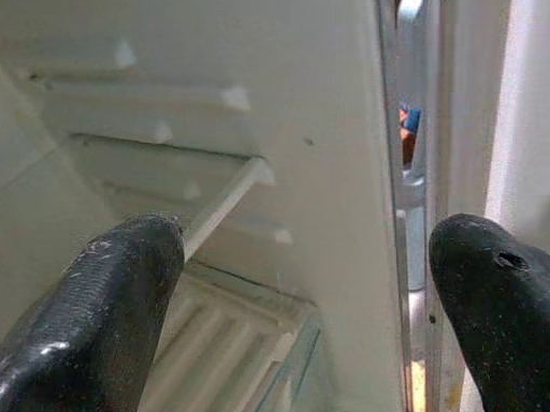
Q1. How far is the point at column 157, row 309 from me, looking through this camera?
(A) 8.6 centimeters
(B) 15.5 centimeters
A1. (A) 8.6 centimeters

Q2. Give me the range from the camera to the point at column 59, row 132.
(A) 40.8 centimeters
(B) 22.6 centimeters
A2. (A) 40.8 centimeters

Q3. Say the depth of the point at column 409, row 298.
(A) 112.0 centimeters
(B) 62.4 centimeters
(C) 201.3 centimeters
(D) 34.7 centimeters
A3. (D) 34.7 centimeters

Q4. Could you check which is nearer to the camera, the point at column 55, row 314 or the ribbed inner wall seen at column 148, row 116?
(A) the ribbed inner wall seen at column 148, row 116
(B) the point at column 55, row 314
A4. (B) the point at column 55, row 314

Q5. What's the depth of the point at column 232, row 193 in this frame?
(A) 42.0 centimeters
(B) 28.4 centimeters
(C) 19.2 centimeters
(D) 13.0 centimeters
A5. (B) 28.4 centimeters

